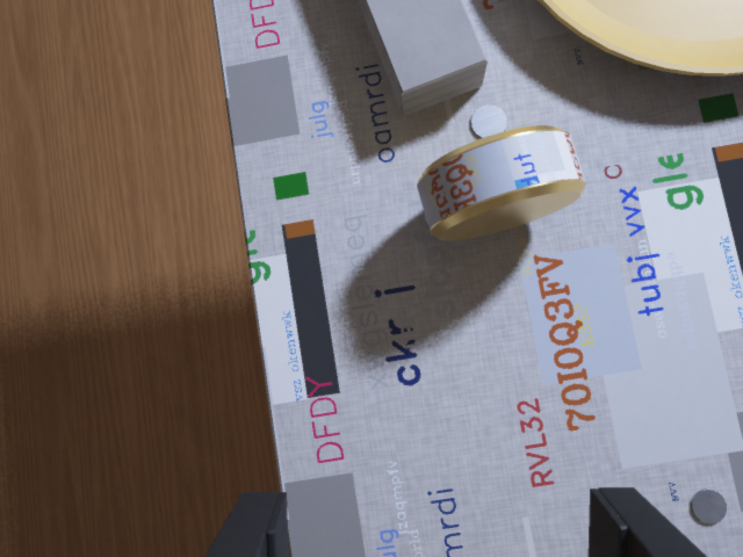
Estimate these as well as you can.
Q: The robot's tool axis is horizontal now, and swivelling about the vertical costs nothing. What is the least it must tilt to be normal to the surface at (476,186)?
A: 66°
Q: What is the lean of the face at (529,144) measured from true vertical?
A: 73°
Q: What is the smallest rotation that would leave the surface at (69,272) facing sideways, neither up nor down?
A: 90°
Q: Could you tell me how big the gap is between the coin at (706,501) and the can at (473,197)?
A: 17.6 centimeters
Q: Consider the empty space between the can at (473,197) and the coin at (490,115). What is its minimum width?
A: 2.2 centimeters
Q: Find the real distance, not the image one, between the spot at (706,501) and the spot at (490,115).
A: 25.4 centimeters
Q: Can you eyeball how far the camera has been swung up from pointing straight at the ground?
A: 8°
